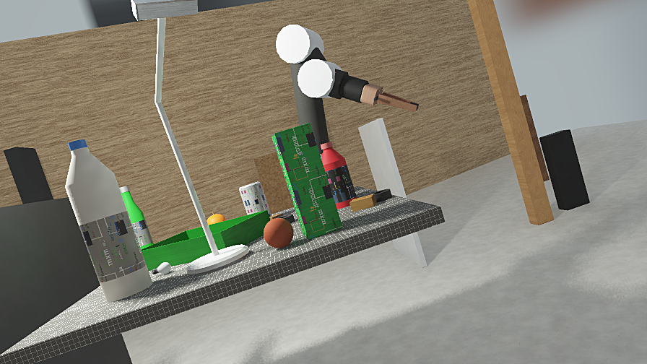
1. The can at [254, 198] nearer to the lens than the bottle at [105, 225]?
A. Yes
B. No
B
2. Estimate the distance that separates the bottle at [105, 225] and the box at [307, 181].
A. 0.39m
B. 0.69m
A
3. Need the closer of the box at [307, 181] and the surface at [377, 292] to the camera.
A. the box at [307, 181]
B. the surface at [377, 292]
A
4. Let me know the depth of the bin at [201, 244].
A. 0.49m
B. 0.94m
B
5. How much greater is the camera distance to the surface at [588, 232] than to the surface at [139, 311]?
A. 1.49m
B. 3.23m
A
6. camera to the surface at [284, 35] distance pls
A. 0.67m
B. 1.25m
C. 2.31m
B
